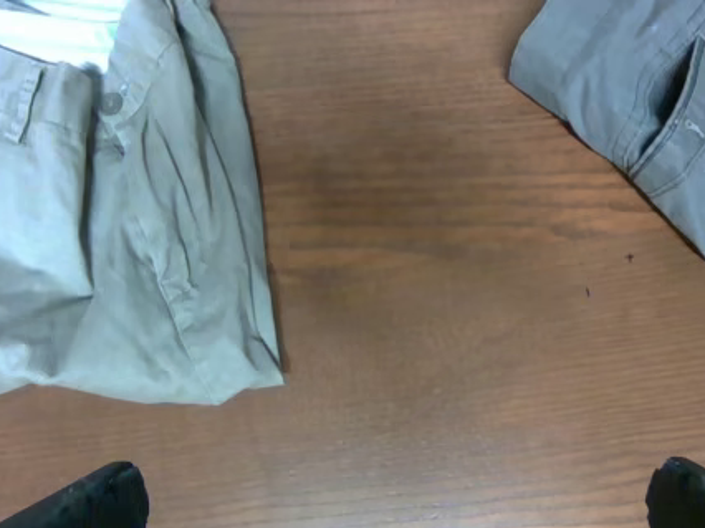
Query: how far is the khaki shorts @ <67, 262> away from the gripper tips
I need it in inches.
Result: 11.5 in
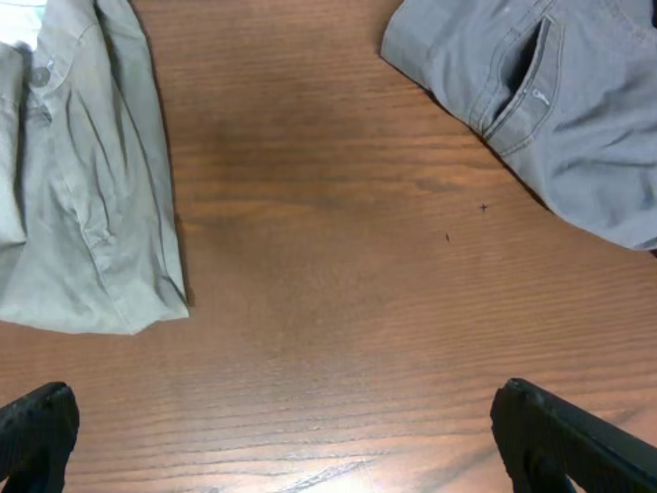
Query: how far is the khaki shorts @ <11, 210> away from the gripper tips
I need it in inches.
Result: 11.1 in
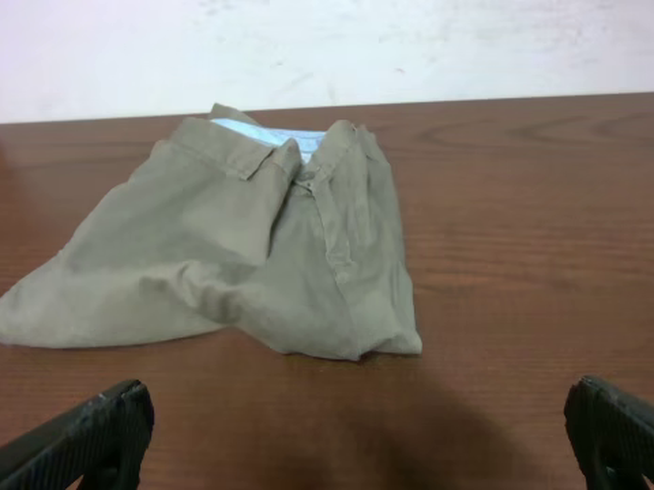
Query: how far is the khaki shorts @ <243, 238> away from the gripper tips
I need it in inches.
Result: 10.0 in
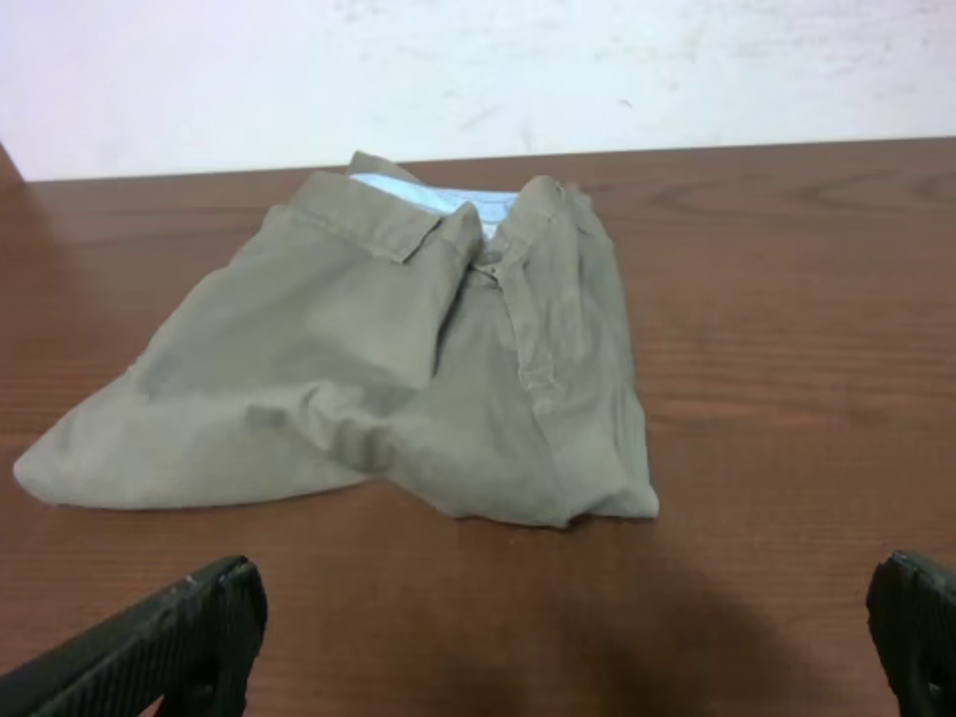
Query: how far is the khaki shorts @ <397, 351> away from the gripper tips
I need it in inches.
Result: 10.0 in
